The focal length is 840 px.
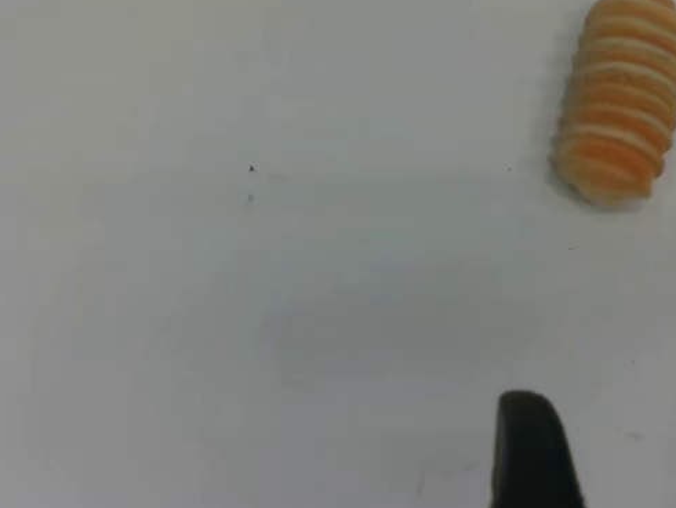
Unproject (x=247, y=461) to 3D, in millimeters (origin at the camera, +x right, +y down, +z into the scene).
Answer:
(-45, 104, 427)

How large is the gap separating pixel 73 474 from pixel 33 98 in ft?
0.793

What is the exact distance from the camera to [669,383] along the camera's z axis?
42.8cm

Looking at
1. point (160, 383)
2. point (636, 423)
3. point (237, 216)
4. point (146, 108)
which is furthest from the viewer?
point (146, 108)

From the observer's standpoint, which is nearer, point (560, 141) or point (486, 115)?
point (560, 141)

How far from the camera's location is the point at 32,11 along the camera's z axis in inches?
22.66

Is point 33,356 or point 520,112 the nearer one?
point 33,356

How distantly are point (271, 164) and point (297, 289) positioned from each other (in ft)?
0.277

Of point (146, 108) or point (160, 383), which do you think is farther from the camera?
point (146, 108)

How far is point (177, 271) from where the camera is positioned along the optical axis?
48.0 cm

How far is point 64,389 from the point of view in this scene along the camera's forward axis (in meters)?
0.453

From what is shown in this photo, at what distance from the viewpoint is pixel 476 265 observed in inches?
18.37

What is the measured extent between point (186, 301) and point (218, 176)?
82mm

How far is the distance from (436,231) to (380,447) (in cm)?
12.8

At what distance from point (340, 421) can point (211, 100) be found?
0.222 metres

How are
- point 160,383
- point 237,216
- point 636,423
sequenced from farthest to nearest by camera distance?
point 237,216
point 160,383
point 636,423

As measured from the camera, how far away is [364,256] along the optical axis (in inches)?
18.69

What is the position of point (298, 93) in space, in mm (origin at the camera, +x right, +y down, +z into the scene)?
(-24, -101, 531)

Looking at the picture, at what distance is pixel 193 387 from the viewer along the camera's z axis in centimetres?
44.8

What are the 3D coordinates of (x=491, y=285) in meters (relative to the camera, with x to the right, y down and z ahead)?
(0.085, 0.017, 0.461)

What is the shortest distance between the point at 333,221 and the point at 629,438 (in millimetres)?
198

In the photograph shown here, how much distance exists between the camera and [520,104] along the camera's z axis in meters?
0.515

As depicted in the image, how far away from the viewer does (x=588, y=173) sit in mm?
455
